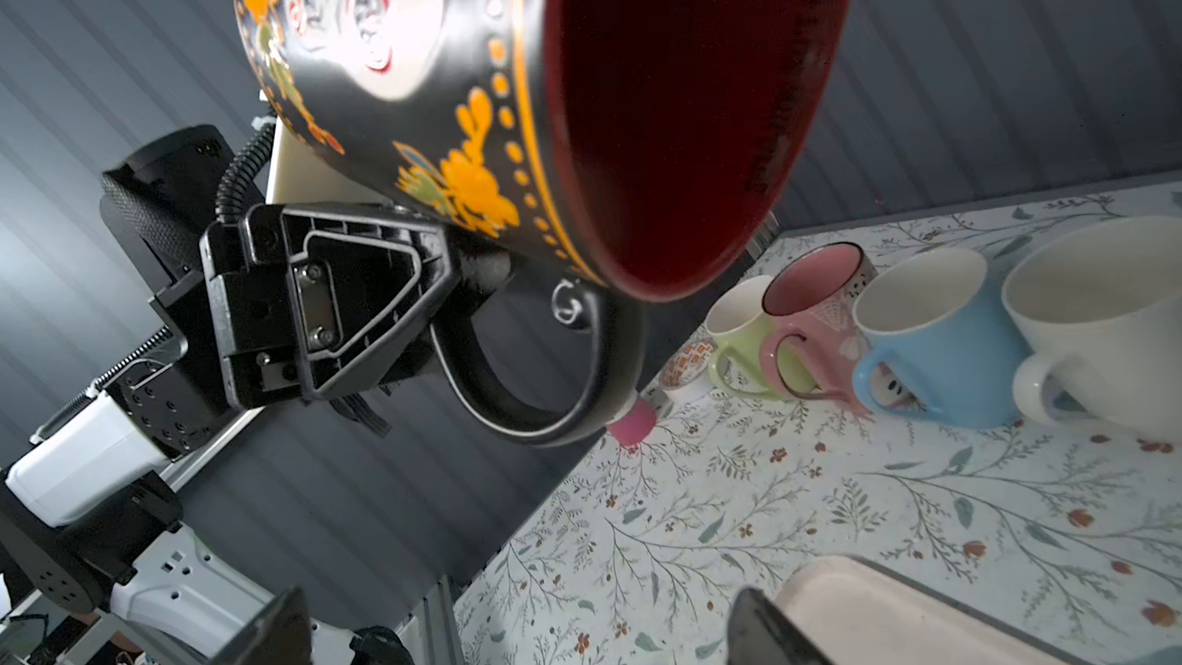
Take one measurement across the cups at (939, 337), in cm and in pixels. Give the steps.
Physical size ≈ 12.0 cm
Opposite edges: (925, 419), (955, 247)
Size in pixels = √((955 − 925)² + (419 − 247)²) = 175 px
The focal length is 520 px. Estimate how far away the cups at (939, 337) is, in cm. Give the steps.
Depth = focal length × physical size ÷ size in pixels = 520 × 12.0 ÷ 175 = 35.7 cm
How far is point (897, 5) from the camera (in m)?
0.51
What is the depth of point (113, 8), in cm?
65.8
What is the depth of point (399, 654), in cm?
46.8
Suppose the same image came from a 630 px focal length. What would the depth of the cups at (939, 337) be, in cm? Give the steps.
Depth = focal length × physical size ÷ size in pixels = 630 × 12.0 ÷ 175 = 43.2 cm
